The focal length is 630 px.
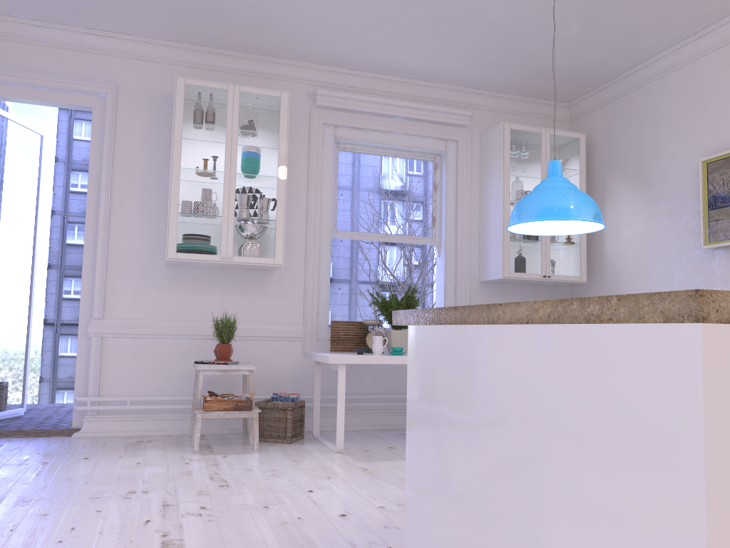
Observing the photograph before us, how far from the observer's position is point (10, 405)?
5.10m

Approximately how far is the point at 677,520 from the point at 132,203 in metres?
4.47

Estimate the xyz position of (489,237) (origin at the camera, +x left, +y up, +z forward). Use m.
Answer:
(-1.06, 0.31, 5.39)

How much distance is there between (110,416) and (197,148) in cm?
200

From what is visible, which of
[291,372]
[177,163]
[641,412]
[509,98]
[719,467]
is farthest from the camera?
[509,98]

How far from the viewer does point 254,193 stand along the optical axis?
4.57 metres

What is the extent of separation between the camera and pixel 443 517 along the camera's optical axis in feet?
5.05

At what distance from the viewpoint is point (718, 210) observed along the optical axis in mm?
4227

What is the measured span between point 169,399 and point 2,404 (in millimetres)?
1513

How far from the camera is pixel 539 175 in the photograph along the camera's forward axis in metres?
5.33

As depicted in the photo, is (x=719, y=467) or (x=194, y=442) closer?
(x=719, y=467)

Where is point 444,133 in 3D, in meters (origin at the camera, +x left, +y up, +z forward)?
(-0.69, 1.22, 5.53)

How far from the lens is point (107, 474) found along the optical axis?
3320 millimetres

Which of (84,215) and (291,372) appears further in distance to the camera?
(84,215)

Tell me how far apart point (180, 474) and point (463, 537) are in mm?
2320

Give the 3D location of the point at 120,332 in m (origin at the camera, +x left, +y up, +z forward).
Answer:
(1.77, -0.42, 4.57)

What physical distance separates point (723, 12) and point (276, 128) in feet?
10.3

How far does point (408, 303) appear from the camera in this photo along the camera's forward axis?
4.68 meters

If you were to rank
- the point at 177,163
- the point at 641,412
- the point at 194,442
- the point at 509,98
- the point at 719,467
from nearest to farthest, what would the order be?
1. the point at 719,467
2. the point at 641,412
3. the point at 194,442
4. the point at 177,163
5. the point at 509,98

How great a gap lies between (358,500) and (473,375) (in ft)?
5.65

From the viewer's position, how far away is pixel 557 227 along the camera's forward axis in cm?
400

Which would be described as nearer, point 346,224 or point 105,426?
point 105,426

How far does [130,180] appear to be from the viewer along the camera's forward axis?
185 inches
